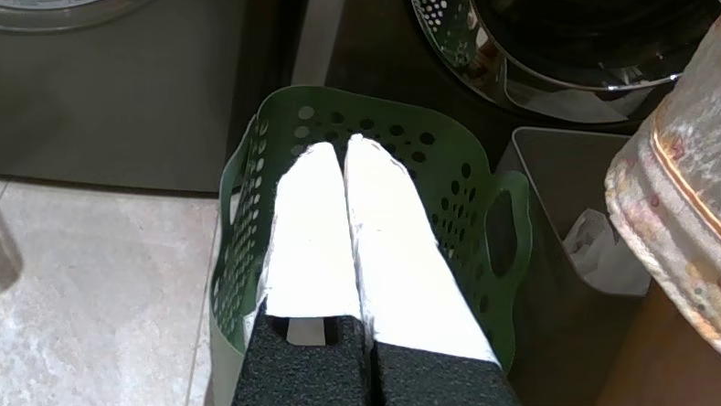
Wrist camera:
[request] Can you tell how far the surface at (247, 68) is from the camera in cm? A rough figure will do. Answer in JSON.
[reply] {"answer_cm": 78}
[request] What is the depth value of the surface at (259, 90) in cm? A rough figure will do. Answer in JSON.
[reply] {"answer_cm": 83}
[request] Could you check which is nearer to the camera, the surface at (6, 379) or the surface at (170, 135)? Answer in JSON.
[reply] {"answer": "surface at (6, 379)"}
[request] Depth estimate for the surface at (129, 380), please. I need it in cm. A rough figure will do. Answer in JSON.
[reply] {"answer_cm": 72}
